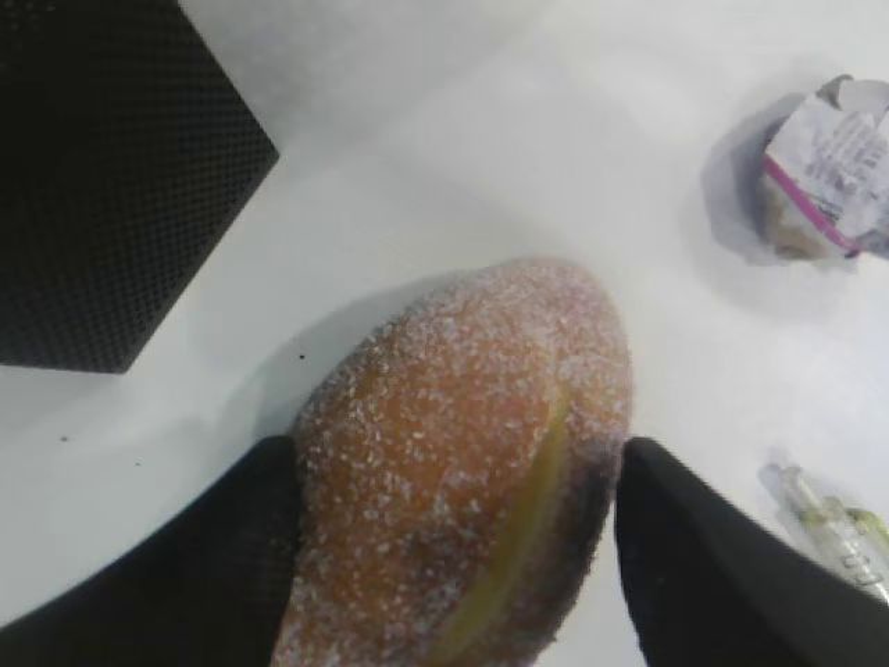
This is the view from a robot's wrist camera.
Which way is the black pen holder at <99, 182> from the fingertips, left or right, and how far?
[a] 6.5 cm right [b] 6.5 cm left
b
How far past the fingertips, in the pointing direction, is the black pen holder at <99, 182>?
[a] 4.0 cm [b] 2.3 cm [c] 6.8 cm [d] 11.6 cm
b
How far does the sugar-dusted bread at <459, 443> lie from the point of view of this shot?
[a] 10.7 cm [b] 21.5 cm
a
